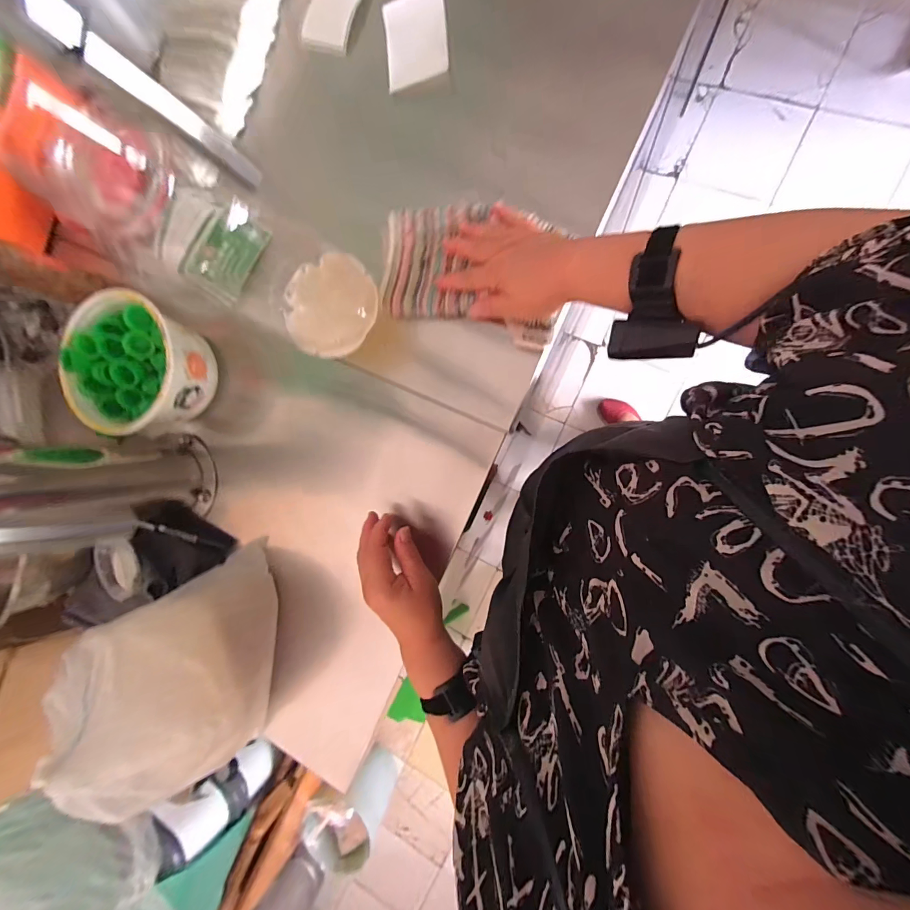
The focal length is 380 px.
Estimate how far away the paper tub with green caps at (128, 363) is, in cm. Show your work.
Edge pixels: (58, 363), (217, 363)
True size ≈ 21.1 cm
Size in the image = 217 - 58 = 159 px
Distance from the camera = focal length × true size / size in the image = 380 × 21.1 / 159 = 50.4 cm
